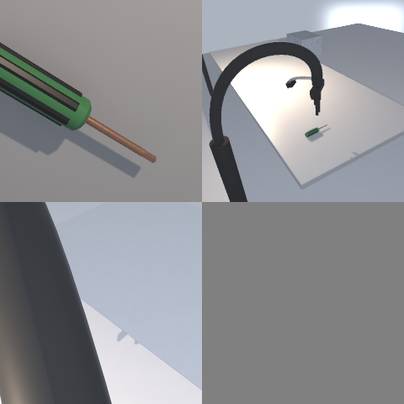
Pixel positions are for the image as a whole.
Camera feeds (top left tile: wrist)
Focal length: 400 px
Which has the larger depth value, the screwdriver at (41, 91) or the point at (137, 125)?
I think the point at (137, 125).
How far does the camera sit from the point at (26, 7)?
The depth is 24 cm.
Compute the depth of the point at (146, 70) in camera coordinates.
Depth: 26 cm.
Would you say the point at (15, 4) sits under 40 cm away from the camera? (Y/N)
Y
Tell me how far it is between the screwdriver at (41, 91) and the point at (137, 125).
They're about 7 cm apart.
